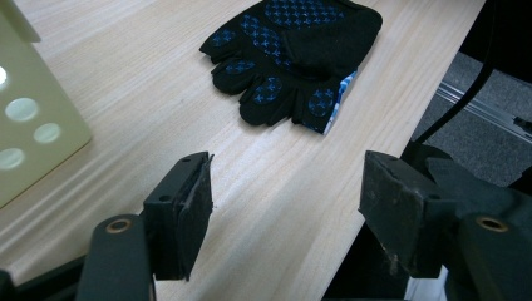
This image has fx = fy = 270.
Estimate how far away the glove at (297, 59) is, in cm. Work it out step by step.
Actual size ≈ 8.4 cm
Edge pixels: (225, 23), (346, 84)
Size in the image = √((346 − 225)² + (84 − 23)²) = 136 px
Depth = focal length × actual size / size in the image = 270 × 8.4 / 136 = 16.7 cm
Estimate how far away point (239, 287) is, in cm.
10.6
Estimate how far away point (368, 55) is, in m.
0.188
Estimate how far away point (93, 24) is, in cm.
17.2
